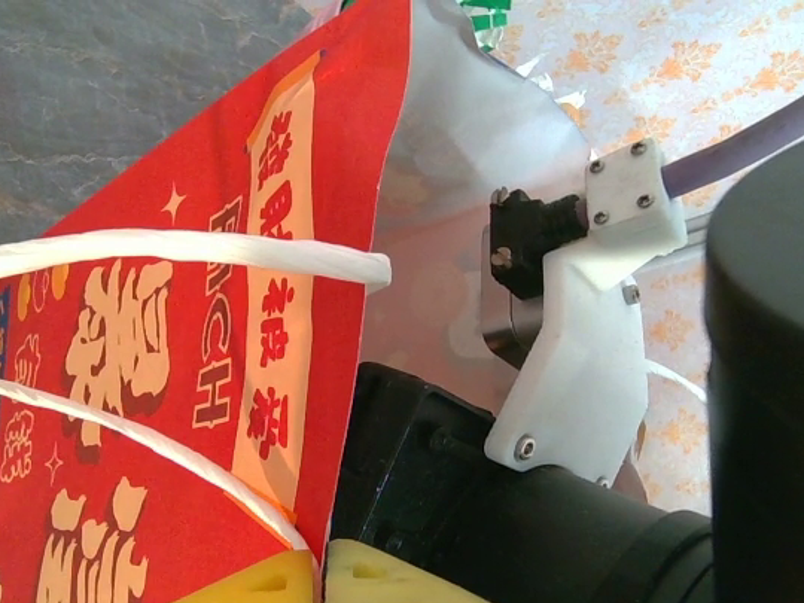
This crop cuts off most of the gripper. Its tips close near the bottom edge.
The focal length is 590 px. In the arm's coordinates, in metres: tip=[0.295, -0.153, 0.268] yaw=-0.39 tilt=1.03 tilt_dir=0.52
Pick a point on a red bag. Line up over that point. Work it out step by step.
Red bag: pixel (137, 372)
Spot straight below the gripper: (329, 575)
Offset right in the picture ≈ 0.000 m
Offset up in the picture ≈ 0.048 m
Picture right, in the arm's axes = (cos(yaw), sin(yaw)) = (cos(-0.39), sin(-0.39)) = (0.925, -0.380)
Picture up, in the arm's axes = (-sin(yaw), cos(yaw)) = (0.380, 0.925)
Move = offset right * picture right + offset up * picture up = 0.000 * (0.925, -0.380) + 0.048 * (0.380, 0.925) = (0.018, 0.044) m
Target = tip + move = (0.295, -0.153) + (0.018, 0.044) = (0.313, -0.109) m
Length of the move = sqrt(0.018^2 + 0.044^2) = 0.048 m
Lined up before the move (within 0.02 m)? 0.048 >= 0.02, so no
